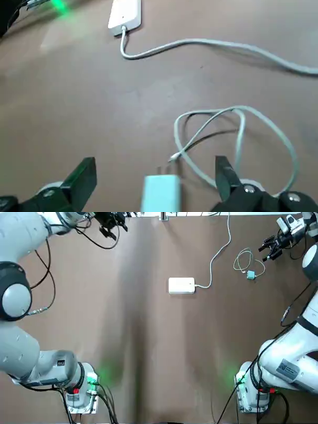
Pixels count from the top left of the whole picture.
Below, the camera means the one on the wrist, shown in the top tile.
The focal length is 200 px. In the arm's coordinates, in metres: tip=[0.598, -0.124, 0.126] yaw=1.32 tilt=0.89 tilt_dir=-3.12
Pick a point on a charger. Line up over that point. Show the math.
Charger: pixel (162, 191)
Going straight down, the gripper lands at: (196, 197)
Gap right in the image ≈ -0.035 m
Gap up in the image ≈ 0.003 m
Image right, in the arm's axes = (cos(yaw), sin(yaw)) = (cos(1.32), sin(1.32)) = (0.248, 0.969)
Image up, in the arm's axes = (-sin(yaw), cos(yaw)) = (-0.969, 0.248)
Move = gap right × image right + gap up × image up = -0.035 × (0.248, 0.969) + 0.003 × (-0.969, 0.248) = (-0.012, -0.033) m
Goal = tip + move = (0.598, -0.124) + (-0.012, -0.033) = (0.586, -0.157) m
Distance to move = √((-0.012)² + (-0.033)²) = 0.035 m
Lined up already (within 0.02 m)? 0.035 ≥ 0.02, so no
